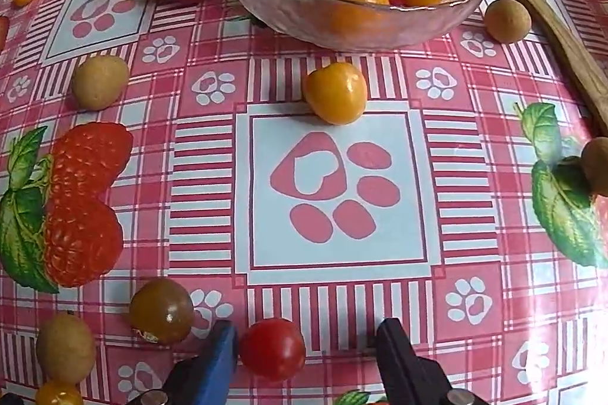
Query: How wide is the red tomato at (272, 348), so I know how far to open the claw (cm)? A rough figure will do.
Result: 2
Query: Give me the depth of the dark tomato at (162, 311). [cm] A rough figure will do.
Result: 11
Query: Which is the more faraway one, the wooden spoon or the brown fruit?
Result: wooden spoon
